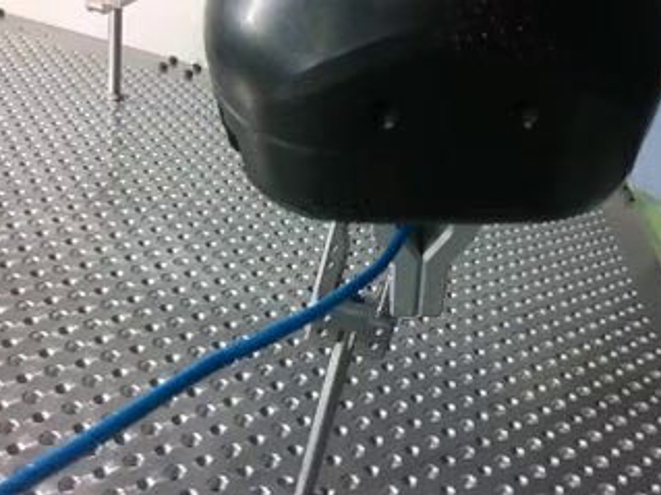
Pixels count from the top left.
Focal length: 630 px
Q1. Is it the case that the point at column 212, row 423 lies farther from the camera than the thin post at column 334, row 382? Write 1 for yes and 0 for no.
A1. 1

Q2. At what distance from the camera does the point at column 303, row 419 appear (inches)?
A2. 13.3

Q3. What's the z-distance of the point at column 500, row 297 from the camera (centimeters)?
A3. 47.7

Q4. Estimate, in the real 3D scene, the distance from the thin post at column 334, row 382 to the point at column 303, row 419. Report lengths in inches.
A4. 4.0

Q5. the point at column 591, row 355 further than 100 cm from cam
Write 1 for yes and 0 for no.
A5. 0

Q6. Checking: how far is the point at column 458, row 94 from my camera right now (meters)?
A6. 0.076

